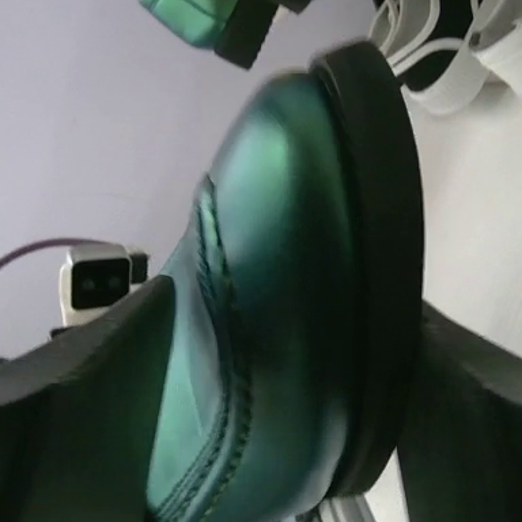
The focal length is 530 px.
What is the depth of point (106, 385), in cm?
8.6
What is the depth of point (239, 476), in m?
0.12
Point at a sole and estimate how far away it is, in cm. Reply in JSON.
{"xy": [371, 117], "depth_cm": 10.1}
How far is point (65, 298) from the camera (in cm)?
37.9
